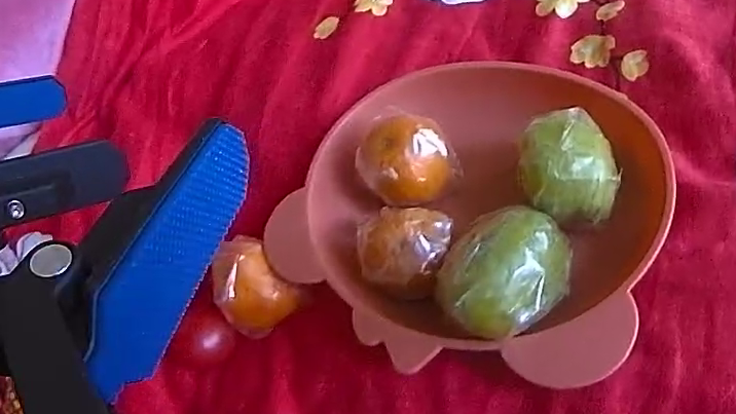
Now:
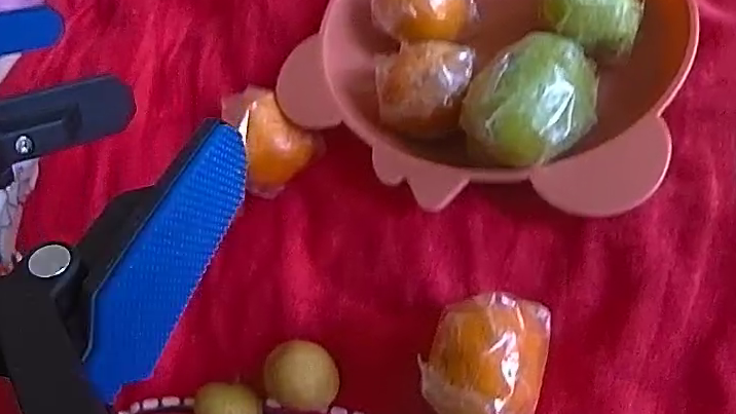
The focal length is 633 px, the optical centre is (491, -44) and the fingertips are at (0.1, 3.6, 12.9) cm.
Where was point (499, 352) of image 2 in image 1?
out of view
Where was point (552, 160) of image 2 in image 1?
[521, 334]
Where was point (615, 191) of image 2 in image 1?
[580, 366]
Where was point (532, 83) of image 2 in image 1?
[502, 266]
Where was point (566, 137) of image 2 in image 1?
[536, 313]
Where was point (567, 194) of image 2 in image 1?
[534, 367]
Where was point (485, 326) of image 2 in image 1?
out of view
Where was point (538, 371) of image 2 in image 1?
out of view
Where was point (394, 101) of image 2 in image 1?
[373, 265]
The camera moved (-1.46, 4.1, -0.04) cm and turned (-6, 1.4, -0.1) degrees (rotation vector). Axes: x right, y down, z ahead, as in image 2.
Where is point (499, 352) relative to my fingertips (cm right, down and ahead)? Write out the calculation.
Same point in image 1: out of view, so can't triangulate
Estimated depth ≈ 14.5 cm
Right of the camera ≈ 0.2 cm
Down from the camera ≈ 10.6 cm
Offset = (right, down, depth) − fingertips = (0.2, 10.6, 14.5) − (0.1, 3.6, 12.9) = (0.1, 7.0, 1.6) cm
Is that point where the fingertips would close? no
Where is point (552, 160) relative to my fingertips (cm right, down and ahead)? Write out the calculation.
Same point in image 1: (521, 334)
Lens distortion: too large to triangulate
Estimated depth ≈ 20.5 cm
Right of the camera ≈ 2.0 cm
Down from the camera ≈ 6.9 cm
Offset = (right, down, depth) − fingertips = (2.0, 6.9, 20.5) − (0.1, 3.6, 12.9) = (1.9, 3.3, 7.6) cm
Is that point where the fingertips would close? no
